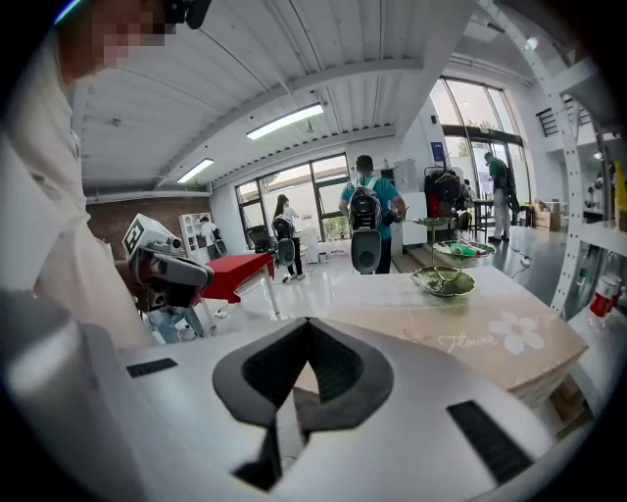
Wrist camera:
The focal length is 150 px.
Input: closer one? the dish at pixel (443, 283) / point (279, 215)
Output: dish at pixel (443, 283)
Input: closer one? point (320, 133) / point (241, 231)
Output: point (320, 133)
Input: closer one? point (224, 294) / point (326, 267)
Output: point (224, 294)
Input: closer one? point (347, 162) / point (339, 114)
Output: point (339, 114)
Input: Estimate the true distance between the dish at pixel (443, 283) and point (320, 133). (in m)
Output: 3.59
